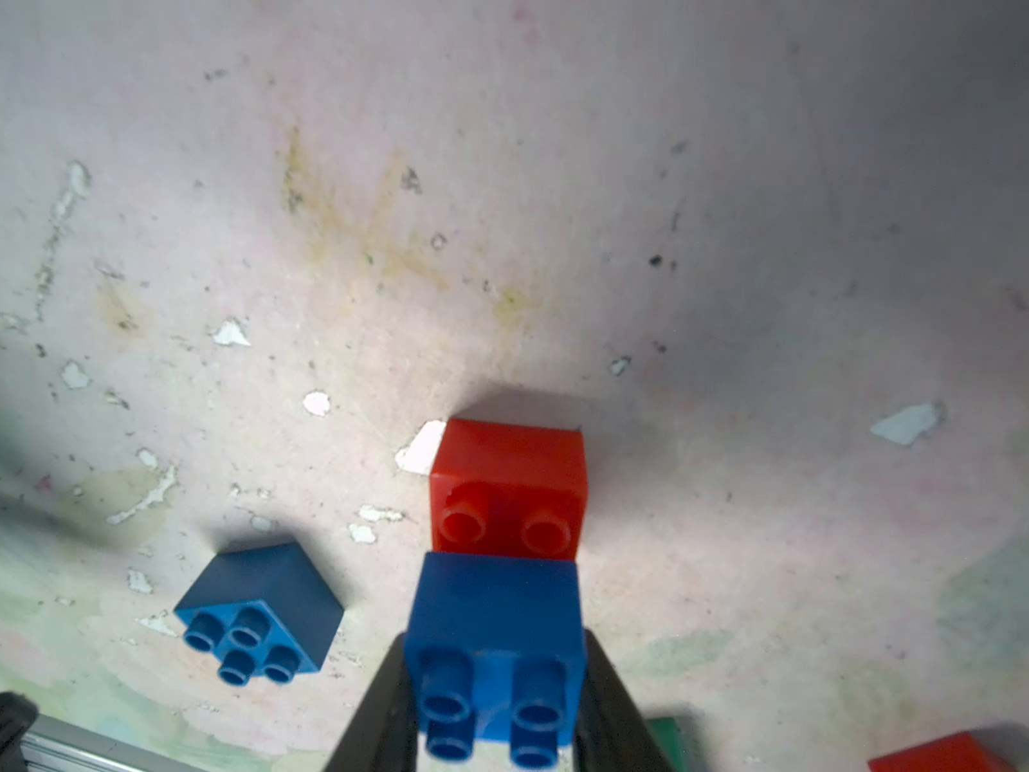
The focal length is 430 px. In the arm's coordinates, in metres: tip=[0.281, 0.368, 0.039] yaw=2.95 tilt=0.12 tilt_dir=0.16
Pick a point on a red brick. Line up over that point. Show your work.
Red brick: pixel (508, 468)
Spot straight below the gripper: (486, 645)
Error right in the picture ≈ 0.003 m
Error up in the picture ≈ 0.035 m
Picture right, in the arm's axes = (cos(yaw), sin(yaw)) = (cos(2.95), sin(2.95)) = (-0.982, 0.190)
Picture up, in the arm's axes = (-sin(yaw), cos(yaw)) = (-0.190, -0.982)
Move = error right × picture right + error up × picture up = 0.003 × (-0.982, 0.190) + 0.035 × (-0.190, -0.982) = (-0.010, -0.034) m
Goal = tip + move = (0.281, 0.368) + (-0.010, -0.034) = (0.271, 0.334) m
Distance to move = √((-0.010)² + (-0.034)²) = 0.035 m
Lined up before moving (within 0.02 m)? 0.035 ≥ 0.02, so no
